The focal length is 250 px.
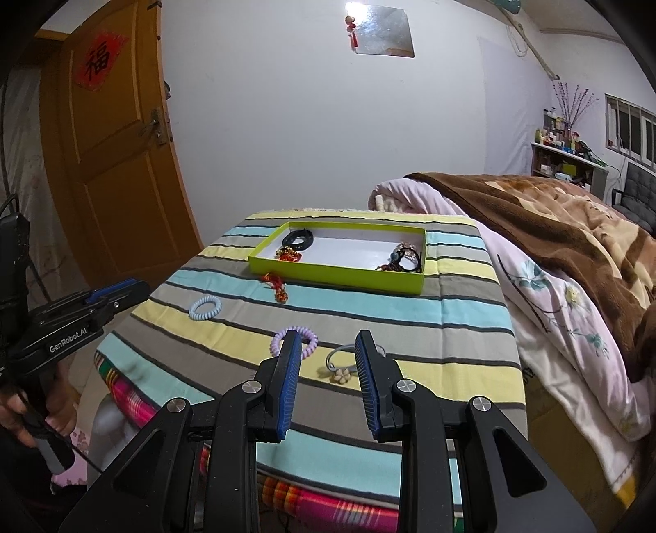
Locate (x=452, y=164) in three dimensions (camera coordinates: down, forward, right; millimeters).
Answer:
(-781, 1493, 892)

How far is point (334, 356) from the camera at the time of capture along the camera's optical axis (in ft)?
0.86

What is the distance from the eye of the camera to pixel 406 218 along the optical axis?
54.2 cm

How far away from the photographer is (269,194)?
1.41 m

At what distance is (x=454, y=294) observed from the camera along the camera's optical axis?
31.1 cm

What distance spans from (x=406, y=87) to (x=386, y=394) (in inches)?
66.19

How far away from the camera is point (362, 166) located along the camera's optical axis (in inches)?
55.70

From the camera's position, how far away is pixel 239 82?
101.6cm

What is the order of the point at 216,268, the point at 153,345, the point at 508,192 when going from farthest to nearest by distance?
the point at 508,192, the point at 216,268, the point at 153,345

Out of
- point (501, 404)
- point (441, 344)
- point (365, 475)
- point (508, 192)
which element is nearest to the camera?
point (365, 475)

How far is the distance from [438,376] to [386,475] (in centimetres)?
11.3

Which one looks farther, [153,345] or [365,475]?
[153,345]

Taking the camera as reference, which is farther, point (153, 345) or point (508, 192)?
point (508, 192)

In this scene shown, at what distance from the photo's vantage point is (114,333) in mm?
312

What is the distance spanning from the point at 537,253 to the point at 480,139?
1491 mm

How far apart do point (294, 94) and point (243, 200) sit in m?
0.69

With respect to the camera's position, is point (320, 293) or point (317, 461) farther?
point (320, 293)

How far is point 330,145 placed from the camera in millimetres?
1314

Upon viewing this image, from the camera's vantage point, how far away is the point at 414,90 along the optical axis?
3.878 ft

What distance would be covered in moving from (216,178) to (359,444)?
4.842 feet

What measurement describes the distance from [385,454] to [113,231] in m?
1.55

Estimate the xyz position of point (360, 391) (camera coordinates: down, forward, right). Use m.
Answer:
(0.111, 0.224, 0.033)

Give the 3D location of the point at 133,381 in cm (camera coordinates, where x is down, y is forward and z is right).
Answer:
(13.7, 23.6, -25.1)
